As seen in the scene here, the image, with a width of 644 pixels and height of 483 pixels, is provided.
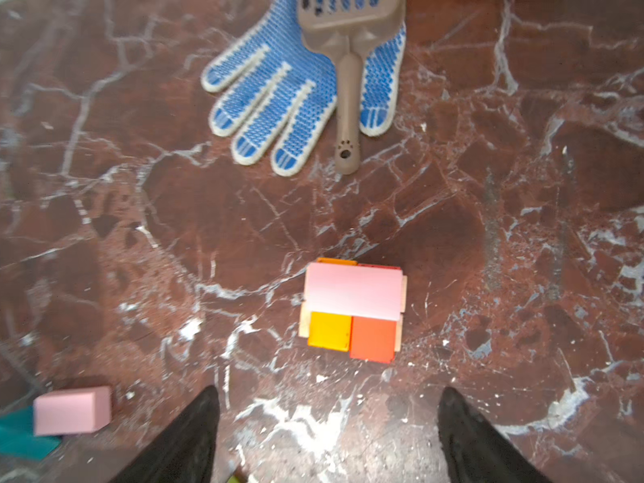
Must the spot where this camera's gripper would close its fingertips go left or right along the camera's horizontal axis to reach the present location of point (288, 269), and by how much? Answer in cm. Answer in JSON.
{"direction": "left", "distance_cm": 2.8}

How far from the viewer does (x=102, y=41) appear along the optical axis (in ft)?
0.944

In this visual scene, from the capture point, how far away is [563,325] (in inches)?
7.43

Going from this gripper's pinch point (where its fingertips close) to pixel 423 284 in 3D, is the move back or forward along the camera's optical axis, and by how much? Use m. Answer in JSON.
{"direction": "forward", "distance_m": 0.114}

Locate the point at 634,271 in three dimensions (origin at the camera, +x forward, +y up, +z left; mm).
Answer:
(184, -19, -216)

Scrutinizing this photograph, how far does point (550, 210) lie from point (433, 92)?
12.2cm

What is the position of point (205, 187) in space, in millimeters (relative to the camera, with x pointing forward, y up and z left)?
(249, 45, 105)

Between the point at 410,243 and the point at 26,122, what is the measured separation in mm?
410

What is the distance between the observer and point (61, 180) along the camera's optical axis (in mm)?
279

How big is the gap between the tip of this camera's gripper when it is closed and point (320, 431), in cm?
14.5

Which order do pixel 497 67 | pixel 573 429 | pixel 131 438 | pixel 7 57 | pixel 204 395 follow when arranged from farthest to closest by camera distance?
pixel 7 57, pixel 131 438, pixel 497 67, pixel 573 429, pixel 204 395

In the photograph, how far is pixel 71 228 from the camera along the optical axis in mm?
272

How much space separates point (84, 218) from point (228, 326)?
180 millimetres

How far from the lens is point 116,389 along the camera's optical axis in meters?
0.247

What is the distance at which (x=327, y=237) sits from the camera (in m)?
0.225

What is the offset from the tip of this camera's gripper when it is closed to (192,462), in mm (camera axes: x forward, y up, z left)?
(-17, -7, 37)

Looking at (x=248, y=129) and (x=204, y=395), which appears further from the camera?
(x=248, y=129)

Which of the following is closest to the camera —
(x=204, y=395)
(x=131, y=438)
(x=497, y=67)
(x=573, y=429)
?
(x=204, y=395)

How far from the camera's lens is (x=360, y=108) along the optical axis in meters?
0.224

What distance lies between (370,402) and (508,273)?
0.136m

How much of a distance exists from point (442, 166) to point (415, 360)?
0.462 feet

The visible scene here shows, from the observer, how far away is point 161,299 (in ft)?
0.808

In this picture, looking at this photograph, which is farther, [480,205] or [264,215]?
[264,215]

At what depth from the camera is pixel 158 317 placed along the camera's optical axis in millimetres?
245

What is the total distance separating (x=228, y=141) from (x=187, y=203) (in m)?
0.064

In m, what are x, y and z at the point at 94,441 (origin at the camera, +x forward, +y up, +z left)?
(0.246, -0.168, 0.204)
